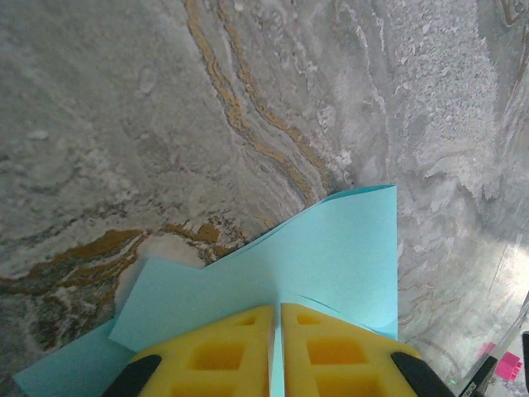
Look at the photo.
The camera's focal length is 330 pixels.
[request] vertical gripper-frame offset to the paper located at [331, 248]? Tell me briefly.
[reply] Approximately 1.5 centimetres up.
[request] Relative to where the hand is now, is the paper located at [331, 248] left or right? Tell me briefly.
[reply] I'm going with right.
[request] What's the depth to the paper located at [331, 248]? Tell me briefly.
[reply] Around 9.9 centimetres.
